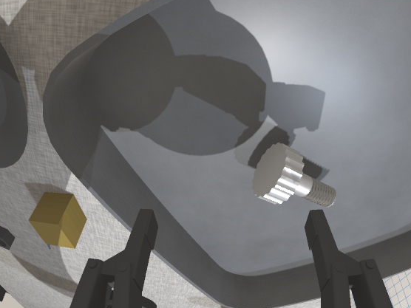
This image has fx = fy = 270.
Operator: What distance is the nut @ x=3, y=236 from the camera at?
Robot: 291 millimetres, roughly.
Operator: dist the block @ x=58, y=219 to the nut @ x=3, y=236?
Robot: About 181 millimetres, straight-line.
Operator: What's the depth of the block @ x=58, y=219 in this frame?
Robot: That's 210 millimetres.
